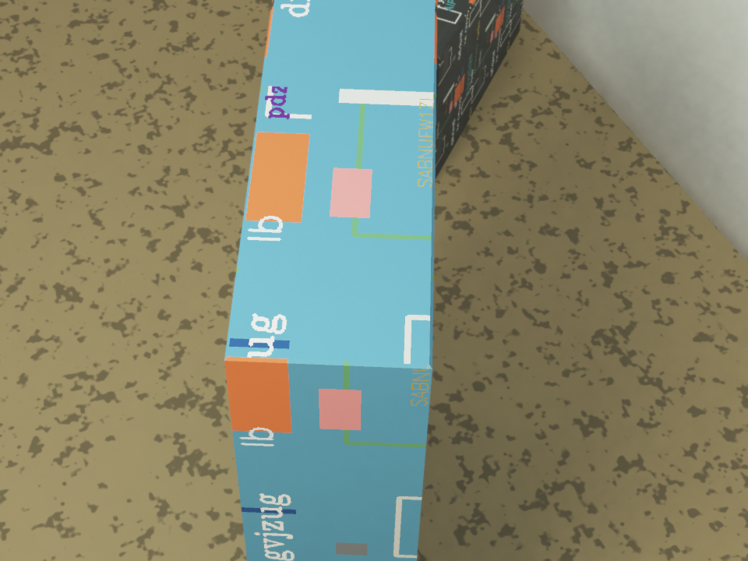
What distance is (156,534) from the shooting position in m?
0.678

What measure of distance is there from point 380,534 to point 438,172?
0.440 metres

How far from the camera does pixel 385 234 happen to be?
1.249 feet

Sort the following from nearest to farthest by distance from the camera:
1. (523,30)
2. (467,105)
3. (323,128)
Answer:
(323,128) → (467,105) → (523,30)

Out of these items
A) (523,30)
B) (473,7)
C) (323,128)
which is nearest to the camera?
(323,128)

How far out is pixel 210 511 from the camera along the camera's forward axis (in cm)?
68.7

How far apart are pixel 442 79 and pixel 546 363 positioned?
0.549ft

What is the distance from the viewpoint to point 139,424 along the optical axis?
2.358 ft

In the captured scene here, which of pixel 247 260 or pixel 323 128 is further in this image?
pixel 323 128

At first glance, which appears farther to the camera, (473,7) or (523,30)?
(523,30)

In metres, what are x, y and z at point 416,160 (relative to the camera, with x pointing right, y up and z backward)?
(0.012, 0.035, -0.399)

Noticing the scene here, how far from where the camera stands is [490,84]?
2.914ft

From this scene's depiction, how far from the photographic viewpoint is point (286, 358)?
13.91 inches

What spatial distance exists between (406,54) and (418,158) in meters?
0.045

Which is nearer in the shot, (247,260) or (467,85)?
(247,260)

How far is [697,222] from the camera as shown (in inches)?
32.08

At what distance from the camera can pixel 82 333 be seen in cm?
75.5

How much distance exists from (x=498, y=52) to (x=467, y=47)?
86mm

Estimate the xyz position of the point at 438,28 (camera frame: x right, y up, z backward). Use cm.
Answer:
(3.5, 13.9, -76.6)

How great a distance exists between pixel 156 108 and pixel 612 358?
1.072 ft

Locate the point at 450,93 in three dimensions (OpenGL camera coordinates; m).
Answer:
(0.044, 0.107, -0.799)

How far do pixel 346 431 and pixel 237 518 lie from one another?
1.059 ft

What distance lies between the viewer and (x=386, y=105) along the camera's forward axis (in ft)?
1.356
